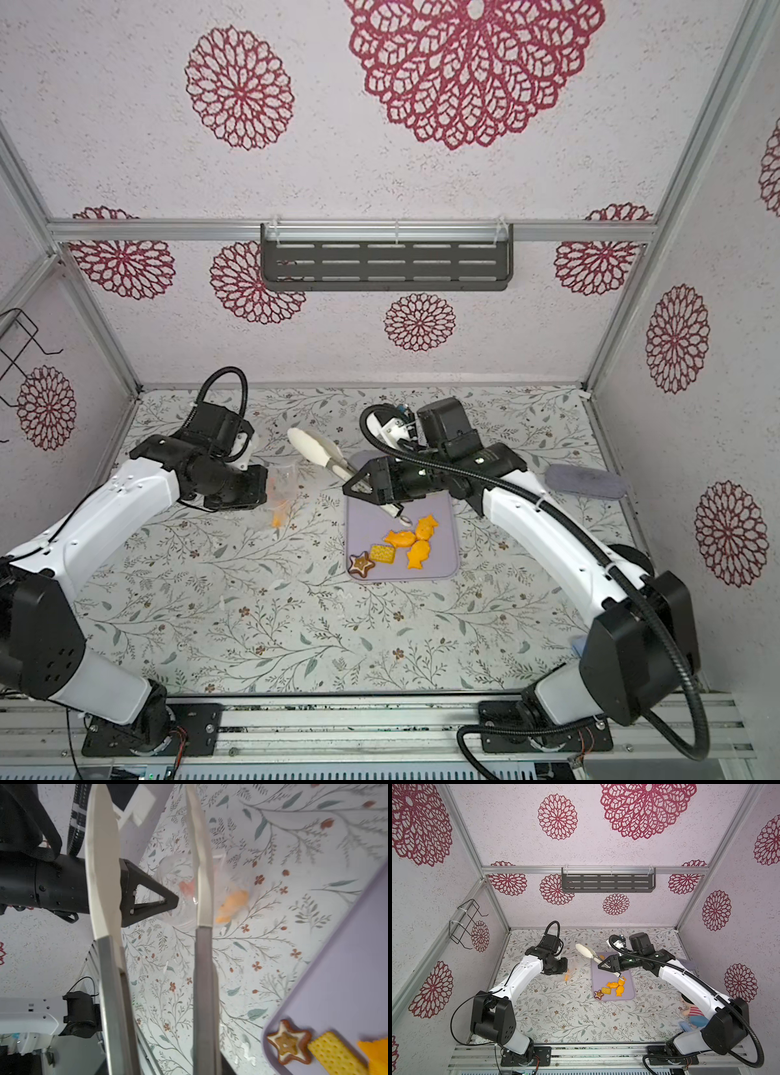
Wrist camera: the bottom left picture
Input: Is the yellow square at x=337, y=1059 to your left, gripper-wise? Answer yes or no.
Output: no
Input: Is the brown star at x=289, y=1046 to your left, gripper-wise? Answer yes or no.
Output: no
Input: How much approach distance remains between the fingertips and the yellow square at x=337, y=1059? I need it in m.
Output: around 0.084 meters
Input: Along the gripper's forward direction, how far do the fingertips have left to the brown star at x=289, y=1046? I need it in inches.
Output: around 4.3 inches
